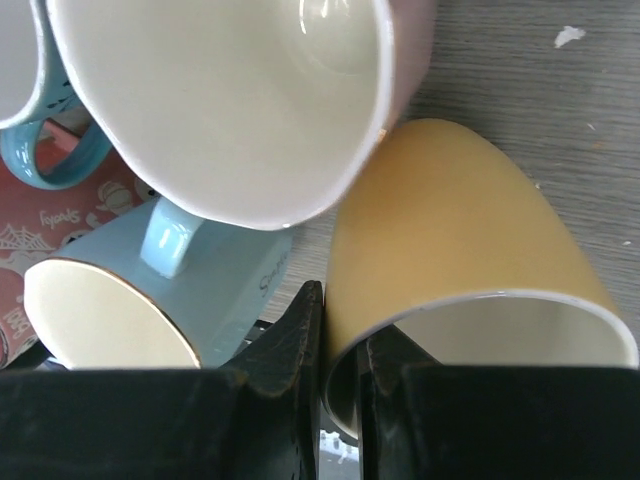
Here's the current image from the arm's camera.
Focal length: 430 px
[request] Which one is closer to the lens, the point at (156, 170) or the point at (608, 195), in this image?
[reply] Going with the point at (156, 170).
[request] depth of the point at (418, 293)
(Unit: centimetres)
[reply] The camera is 9.1 centimetres from the point at (418, 293).
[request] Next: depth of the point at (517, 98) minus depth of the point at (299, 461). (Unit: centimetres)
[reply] by 10.6 centimetres
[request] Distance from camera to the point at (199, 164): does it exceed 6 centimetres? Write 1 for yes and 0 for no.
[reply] 1
